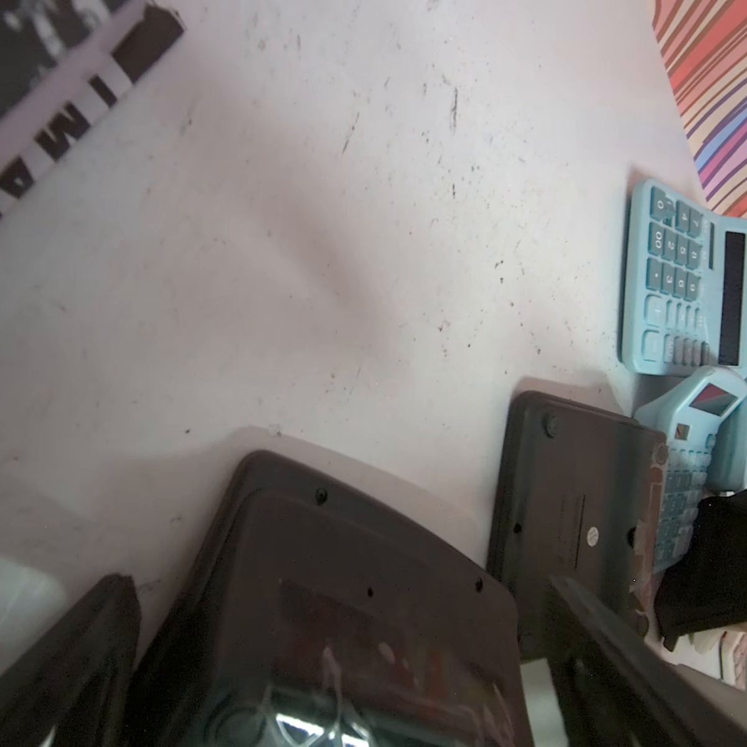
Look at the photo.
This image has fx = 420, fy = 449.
Using the gripper's own axes, the move from the fingertips to the calculator at (691, 268) is 23.5 centimetres right, 1.3 centimetres up and 23.0 centimetres forward.
